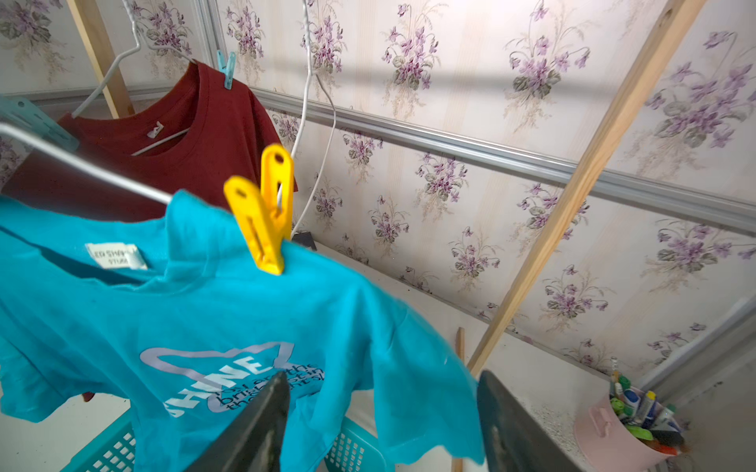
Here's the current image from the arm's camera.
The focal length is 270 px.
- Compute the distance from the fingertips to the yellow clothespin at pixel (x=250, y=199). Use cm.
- 8.9 cm.
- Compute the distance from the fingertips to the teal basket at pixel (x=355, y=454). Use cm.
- 37.2 cm.
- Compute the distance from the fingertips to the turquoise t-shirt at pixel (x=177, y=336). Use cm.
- 17.6 cm.
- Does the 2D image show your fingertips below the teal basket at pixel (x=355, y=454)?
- No.
